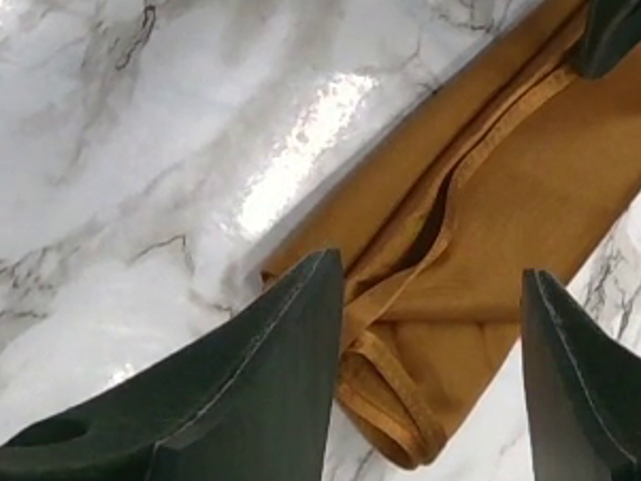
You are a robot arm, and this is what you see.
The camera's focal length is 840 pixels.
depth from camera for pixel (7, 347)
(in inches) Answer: 9
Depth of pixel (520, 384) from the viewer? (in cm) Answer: 31
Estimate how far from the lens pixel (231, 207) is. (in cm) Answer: 26
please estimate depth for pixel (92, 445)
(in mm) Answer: 76
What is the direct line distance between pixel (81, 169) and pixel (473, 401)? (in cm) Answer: 14
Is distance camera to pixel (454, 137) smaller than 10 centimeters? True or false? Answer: False.
